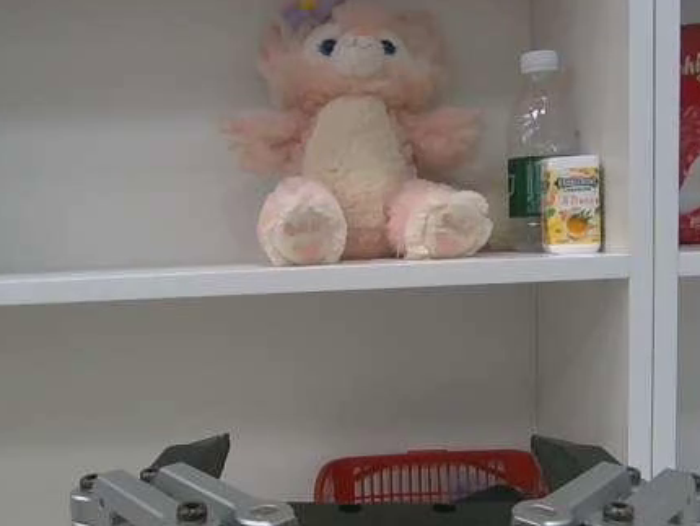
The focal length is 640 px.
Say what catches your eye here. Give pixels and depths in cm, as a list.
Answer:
- pink bear (355, 134): 58.9 cm
- red basket (427, 476): 71.6 cm

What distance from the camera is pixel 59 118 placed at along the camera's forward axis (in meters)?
0.704

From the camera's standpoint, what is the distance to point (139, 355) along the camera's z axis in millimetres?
718

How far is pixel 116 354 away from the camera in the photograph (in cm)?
71.7

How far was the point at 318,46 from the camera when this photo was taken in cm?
61.3

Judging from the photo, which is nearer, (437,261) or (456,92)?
(437,261)

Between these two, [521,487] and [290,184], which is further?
[521,487]

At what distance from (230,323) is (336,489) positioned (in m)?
0.219

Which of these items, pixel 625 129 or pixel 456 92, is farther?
pixel 456 92

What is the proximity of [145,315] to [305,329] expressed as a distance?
7.11 inches

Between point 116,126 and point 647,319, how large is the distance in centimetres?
56.5

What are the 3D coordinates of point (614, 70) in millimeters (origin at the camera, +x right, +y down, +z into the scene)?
(205, -148, 498)

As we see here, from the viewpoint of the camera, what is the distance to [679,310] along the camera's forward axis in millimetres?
725

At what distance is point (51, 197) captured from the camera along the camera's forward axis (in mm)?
708

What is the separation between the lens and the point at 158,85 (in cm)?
70.3

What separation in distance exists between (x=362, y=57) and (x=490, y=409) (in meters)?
0.410

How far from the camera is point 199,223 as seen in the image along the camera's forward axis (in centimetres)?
71.0

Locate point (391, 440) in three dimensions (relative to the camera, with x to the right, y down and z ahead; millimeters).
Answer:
(49, 206, 726)
